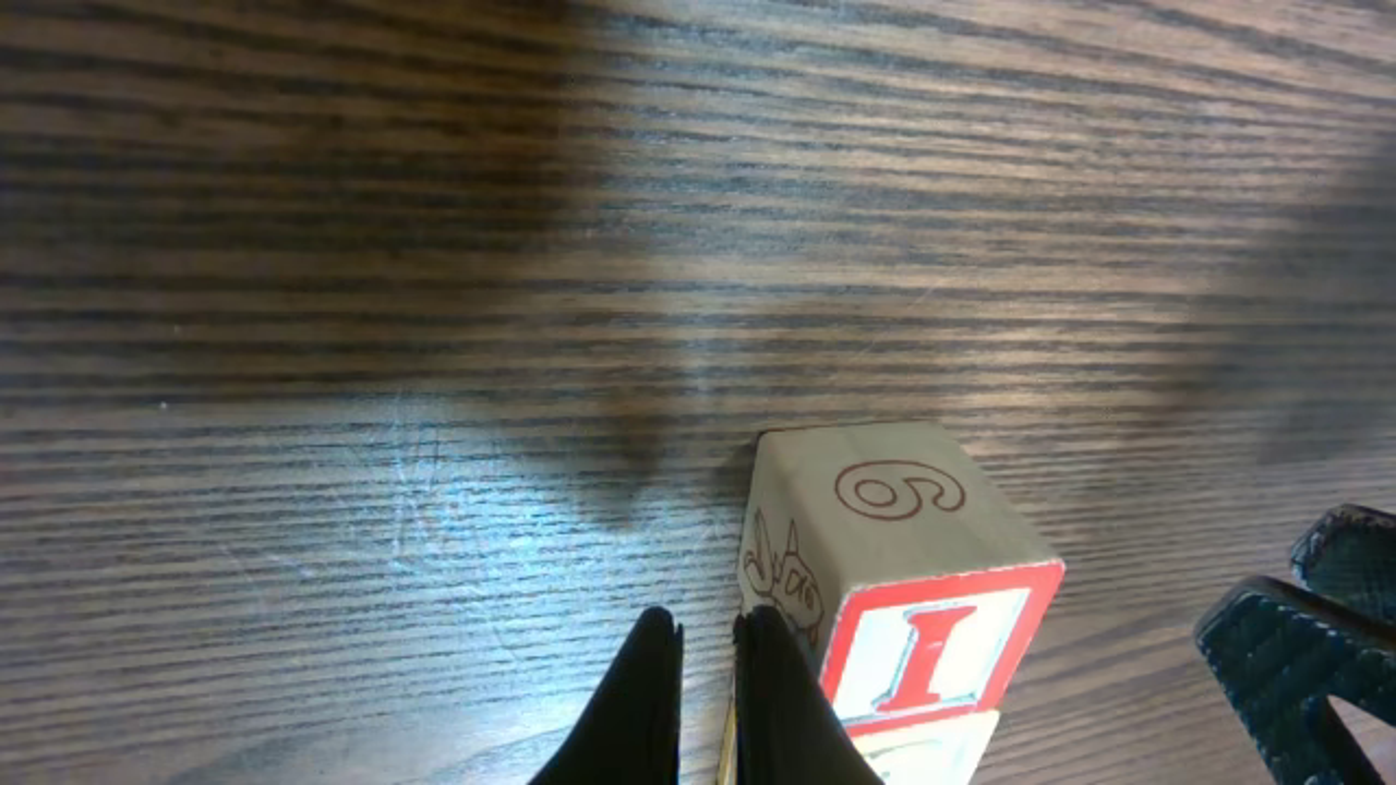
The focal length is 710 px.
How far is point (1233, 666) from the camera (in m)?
0.10
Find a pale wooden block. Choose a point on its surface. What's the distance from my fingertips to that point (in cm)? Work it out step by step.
Where the fingertips would meet: at (692, 645), depth ≈ 9.5 cm
Pale wooden block: at (899, 563), depth ≈ 8.1 cm
Ahead = object depth − fingertip depth = 8.1 − 9.5 = -1.4 cm
Right of the fingertips ≈ 2.4 cm
Down from the fingertips ≈ -1.4 cm
Straight-line distance = √(ahead² + right² + down²) = √((-1.4)² + 2.4² + (-1.4)²) = 3.1 cm
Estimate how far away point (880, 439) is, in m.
0.10
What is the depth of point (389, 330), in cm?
8.1
